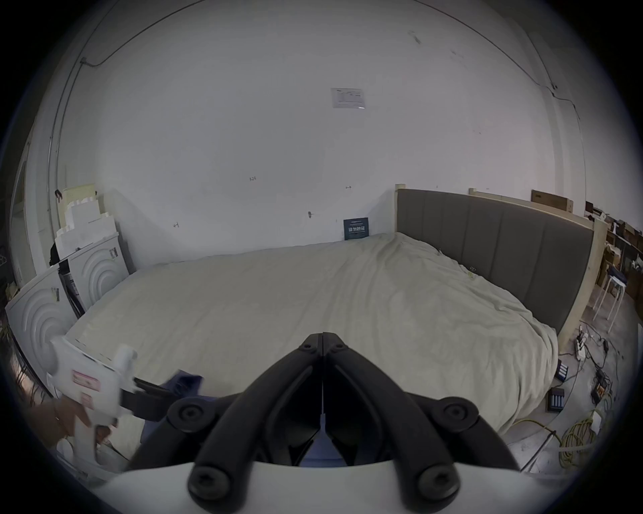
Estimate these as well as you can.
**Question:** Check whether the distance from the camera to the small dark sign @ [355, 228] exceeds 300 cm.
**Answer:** Nope

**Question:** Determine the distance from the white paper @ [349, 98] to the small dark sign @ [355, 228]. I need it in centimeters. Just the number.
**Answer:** 92.0

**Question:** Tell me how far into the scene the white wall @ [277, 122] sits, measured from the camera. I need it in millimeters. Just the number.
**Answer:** 994

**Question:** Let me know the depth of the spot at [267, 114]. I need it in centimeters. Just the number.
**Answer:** 96.5

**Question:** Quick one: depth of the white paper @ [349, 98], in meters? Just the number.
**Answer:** 0.977

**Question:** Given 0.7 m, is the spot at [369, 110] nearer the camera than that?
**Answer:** Nope

